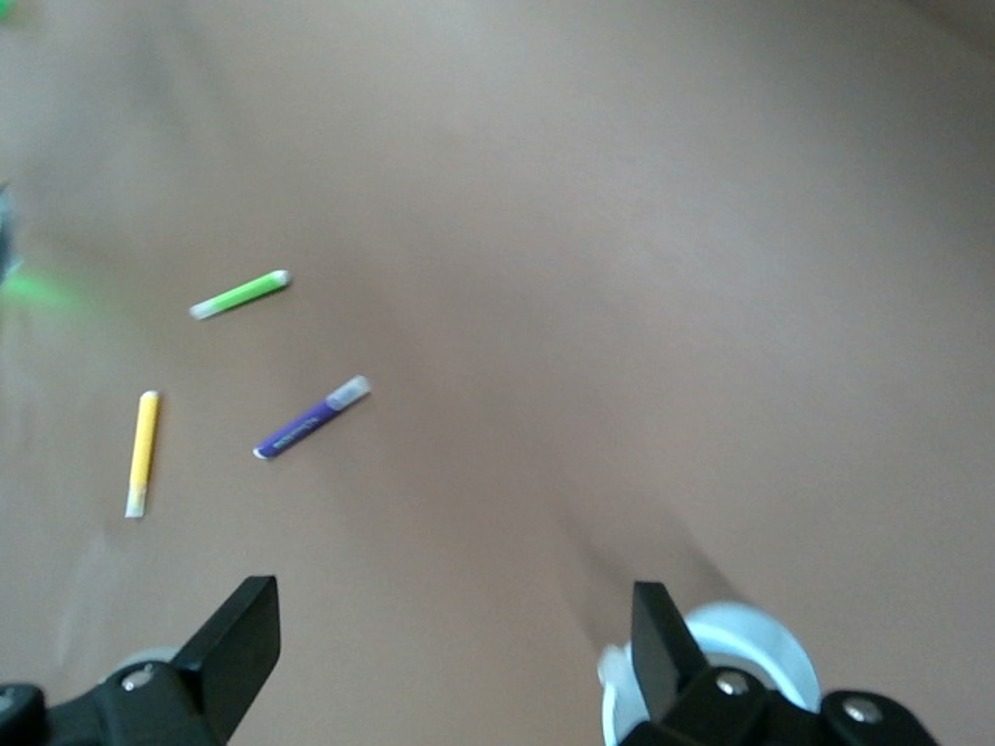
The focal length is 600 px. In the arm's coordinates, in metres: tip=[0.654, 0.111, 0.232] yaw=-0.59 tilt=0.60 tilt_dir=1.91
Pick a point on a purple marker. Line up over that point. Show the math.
Purple marker: pixel (353, 389)
Where the gripper would land: (668, 547)
Gap right in the image: about -0.248 m
Gap up in the image: about 0.125 m
Image right, in the arm's axes = (cos(yaw), sin(yaw)) = (cos(-0.59), sin(-0.59)) = (0.831, -0.556)
Image up, in the arm's axes = (-sin(yaw), cos(yaw)) = (0.556, 0.831)
Move = gap right * image right + gap up * image up = -0.248 * (0.831, -0.556) + 0.125 * (0.556, 0.831) = (-0.137, 0.242) m
Goal = tip + move = (0.654, 0.111) + (-0.137, 0.242) = (0.517, 0.353) m
Distance to move = sqrt((-0.137)^2 + 0.242^2) = 0.278 m
Already lined up (within 0.02 m)? 0.278 >= 0.02, so no
